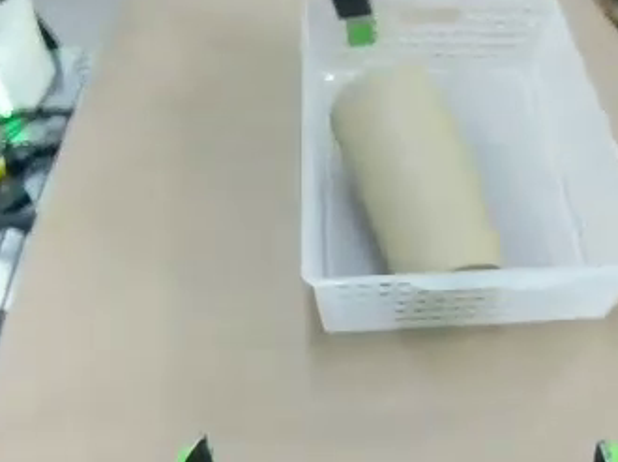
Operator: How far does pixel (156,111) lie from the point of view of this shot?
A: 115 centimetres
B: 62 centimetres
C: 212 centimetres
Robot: B
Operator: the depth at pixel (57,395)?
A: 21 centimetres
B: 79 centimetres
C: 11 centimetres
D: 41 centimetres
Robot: D
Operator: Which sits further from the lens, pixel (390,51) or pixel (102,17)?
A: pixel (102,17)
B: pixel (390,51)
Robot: A
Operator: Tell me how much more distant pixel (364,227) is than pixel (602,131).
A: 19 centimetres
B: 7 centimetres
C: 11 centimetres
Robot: B
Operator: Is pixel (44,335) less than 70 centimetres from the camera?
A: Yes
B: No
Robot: A
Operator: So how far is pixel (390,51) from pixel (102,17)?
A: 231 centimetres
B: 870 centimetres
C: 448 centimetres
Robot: A
